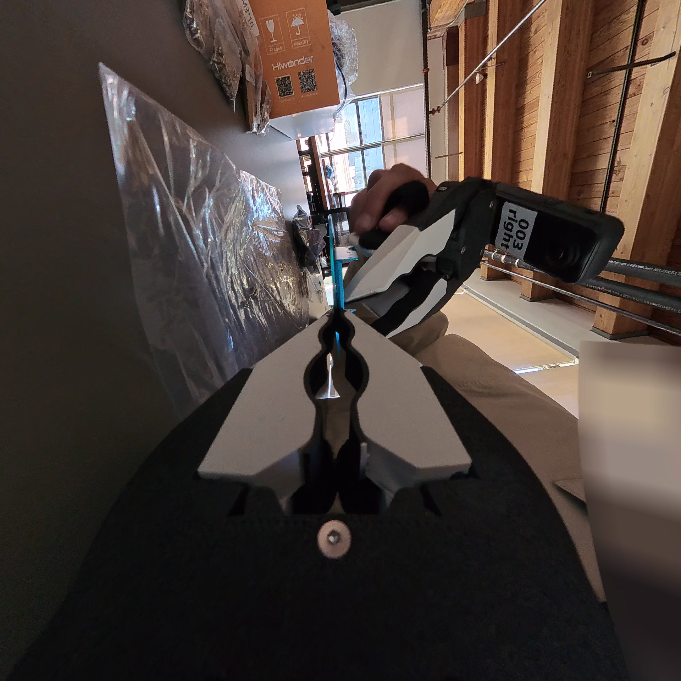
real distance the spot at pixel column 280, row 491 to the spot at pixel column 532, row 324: 3.76 m
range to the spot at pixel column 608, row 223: 0.17 m
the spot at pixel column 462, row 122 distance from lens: 4.82 m
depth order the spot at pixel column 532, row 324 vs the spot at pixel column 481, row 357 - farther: the spot at pixel column 532, row 324
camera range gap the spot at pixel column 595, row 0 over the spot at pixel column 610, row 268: 0.39 m
